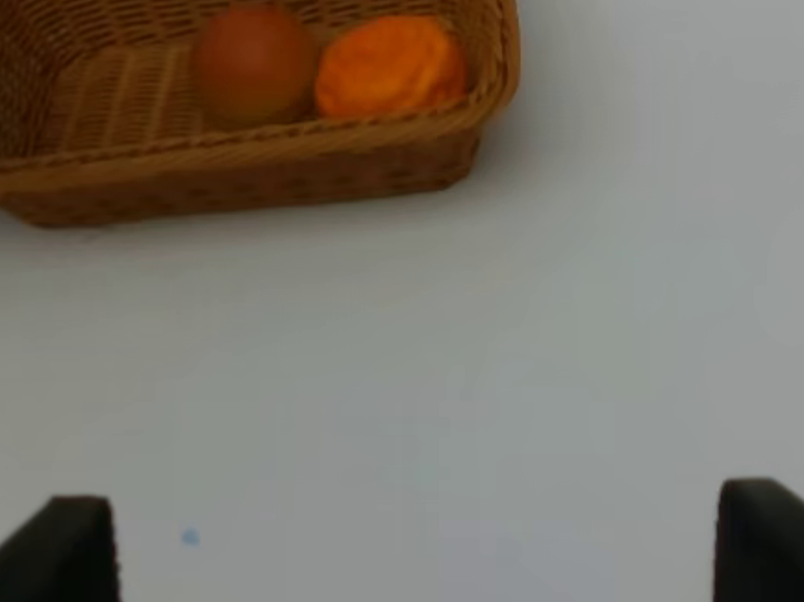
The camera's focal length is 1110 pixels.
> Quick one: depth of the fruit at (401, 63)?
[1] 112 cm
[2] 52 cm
[2]
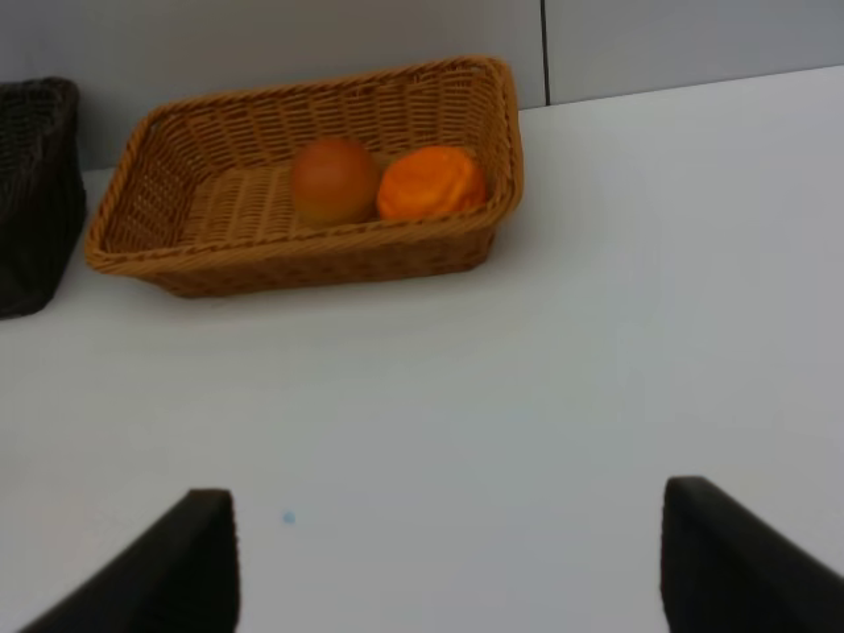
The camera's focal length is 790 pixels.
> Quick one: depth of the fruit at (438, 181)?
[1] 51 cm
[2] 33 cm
[1]
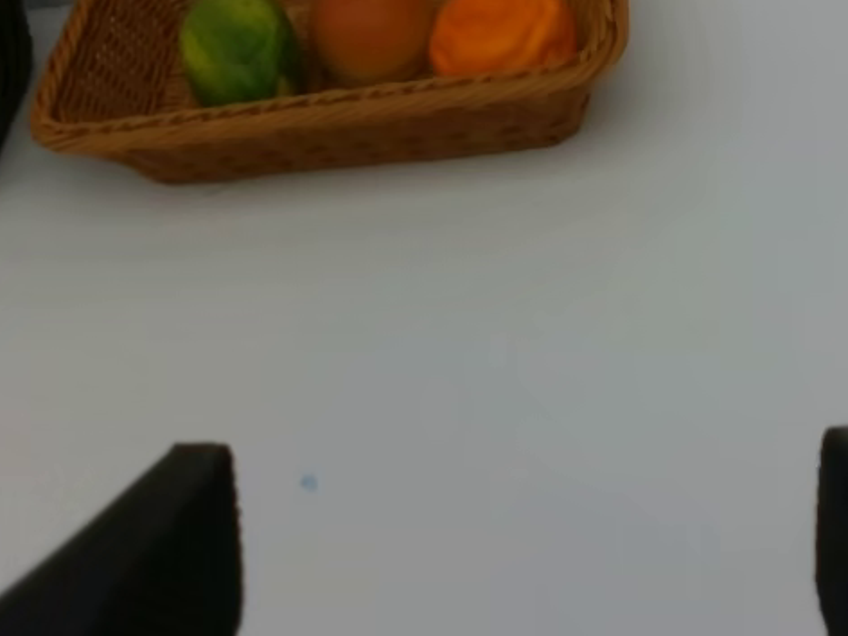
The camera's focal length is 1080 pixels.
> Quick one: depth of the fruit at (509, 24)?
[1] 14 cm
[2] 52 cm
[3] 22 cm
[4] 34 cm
[2]
